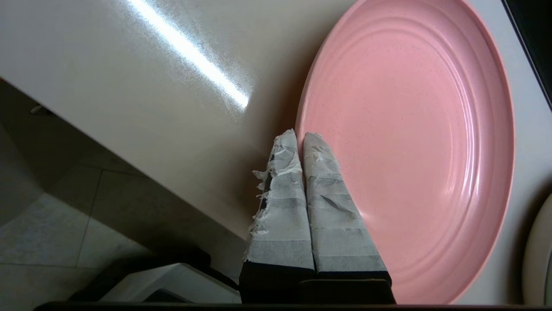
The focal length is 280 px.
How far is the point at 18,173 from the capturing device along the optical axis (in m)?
0.363

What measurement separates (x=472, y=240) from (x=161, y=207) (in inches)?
37.68

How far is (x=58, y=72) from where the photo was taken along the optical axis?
0.345 feet

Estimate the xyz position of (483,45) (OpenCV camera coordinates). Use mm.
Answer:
(132, -74, 177)

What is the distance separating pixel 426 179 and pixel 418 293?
0.073 m

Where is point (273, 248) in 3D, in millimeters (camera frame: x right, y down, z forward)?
(-1, 24, 77)

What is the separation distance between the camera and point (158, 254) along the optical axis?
0.989 m

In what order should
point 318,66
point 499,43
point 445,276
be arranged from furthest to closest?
point 499,43 → point 445,276 → point 318,66

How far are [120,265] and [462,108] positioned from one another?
106.5cm

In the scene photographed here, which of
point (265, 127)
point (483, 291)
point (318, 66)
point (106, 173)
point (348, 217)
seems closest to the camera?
point (348, 217)

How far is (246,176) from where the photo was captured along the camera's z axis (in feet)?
0.473

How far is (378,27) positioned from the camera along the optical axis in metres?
0.159

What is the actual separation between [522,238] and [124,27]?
377 mm

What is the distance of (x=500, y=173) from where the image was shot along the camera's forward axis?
19.6cm

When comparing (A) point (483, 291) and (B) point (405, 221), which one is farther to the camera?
(A) point (483, 291)

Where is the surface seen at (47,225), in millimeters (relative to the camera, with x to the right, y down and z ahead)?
(-695, 197, 841)

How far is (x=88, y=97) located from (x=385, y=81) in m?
0.155

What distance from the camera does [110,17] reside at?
11.0 centimetres

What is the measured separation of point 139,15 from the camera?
0.115 metres

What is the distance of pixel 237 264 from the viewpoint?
43.75 inches

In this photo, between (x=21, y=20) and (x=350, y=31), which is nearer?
(x=21, y=20)

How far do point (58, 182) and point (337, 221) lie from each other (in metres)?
1.013

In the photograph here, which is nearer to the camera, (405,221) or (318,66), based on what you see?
(318,66)
